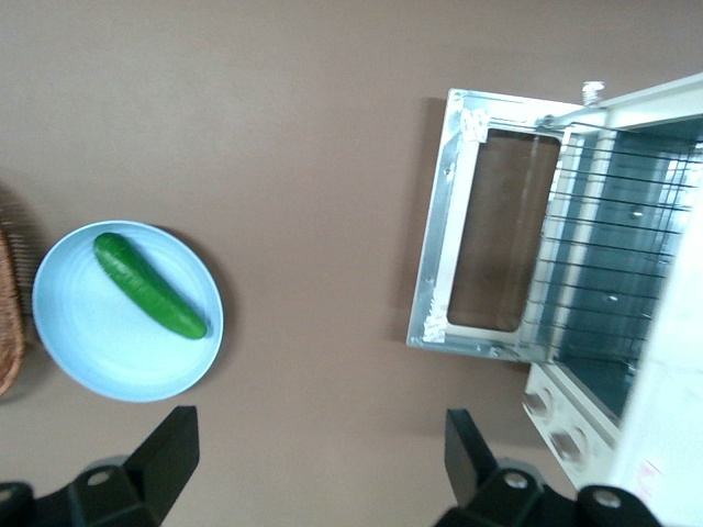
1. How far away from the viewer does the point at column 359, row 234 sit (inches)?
20.0 in
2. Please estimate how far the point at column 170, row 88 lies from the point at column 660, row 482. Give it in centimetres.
60.4 cm
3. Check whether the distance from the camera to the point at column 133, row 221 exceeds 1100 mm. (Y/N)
N
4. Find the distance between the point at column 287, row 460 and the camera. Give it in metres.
0.575 m
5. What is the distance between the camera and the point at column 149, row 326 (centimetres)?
52.6 cm
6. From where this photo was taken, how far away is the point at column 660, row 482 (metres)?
0.337 m
